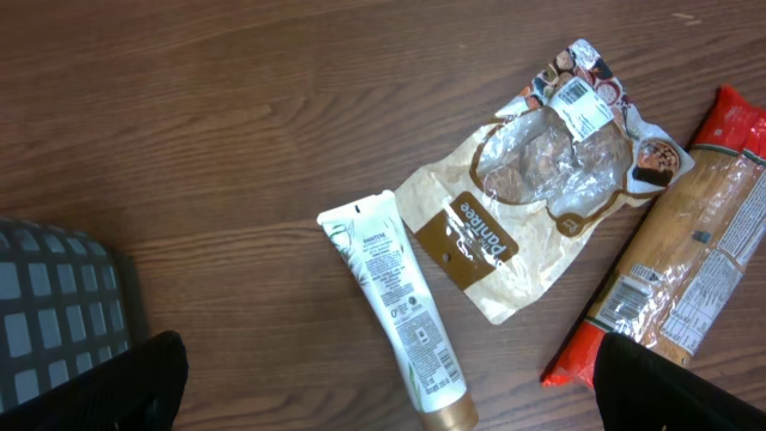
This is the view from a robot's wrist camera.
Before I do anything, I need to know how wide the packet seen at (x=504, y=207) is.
About 13.5 centimetres.
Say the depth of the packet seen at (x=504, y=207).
About 33.5 centimetres.
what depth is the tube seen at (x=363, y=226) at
About 34.5 centimetres.
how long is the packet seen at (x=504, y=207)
About 21.7 centimetres.
